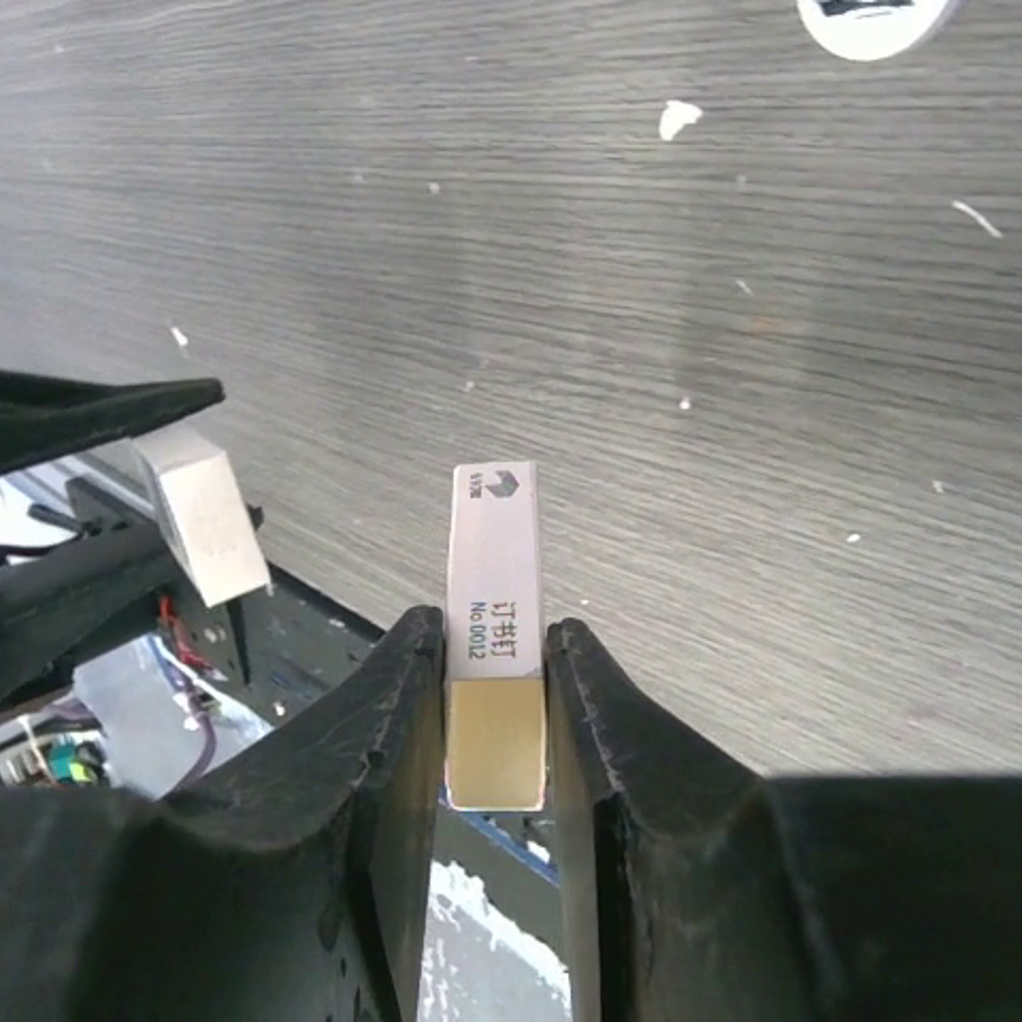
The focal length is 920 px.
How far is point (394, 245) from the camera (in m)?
0.273
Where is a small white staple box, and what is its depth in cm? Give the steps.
Location: (492, 548)
Edge pixels: (448, 636), (541, 636)
Span in pixels = 541 − 448 = 93 px
Physical span ≈ 1.4 cm
Depth = focal length × physical span ÷ span in pixels = 920 × 1.4 ÷ 93 = 13.8 cm
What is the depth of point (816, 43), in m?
0.165
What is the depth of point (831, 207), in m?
0.175
